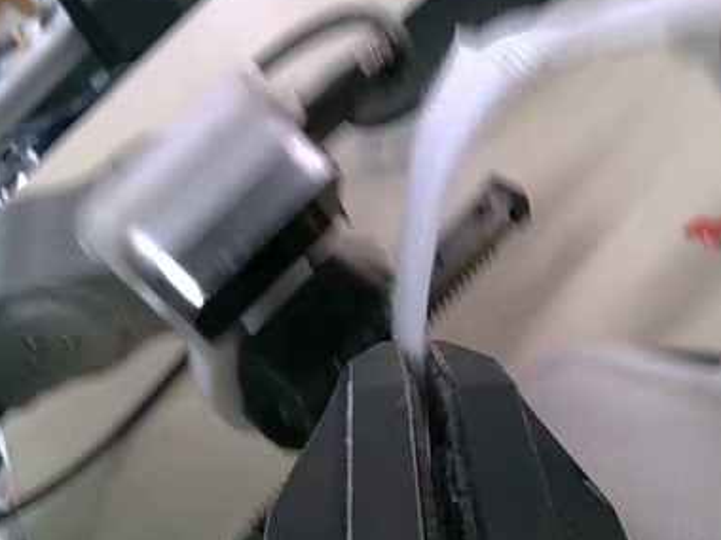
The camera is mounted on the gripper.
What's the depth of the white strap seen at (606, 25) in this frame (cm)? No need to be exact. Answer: 8
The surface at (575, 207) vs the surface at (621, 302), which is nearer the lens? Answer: surface at (621, 302)
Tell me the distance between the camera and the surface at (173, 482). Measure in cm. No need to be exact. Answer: 29
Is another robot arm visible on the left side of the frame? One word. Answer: Yes
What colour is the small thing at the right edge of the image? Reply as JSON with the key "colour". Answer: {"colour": "red"}
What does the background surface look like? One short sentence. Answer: It's a plain beige surface, blurred and a bit streaky on the right.
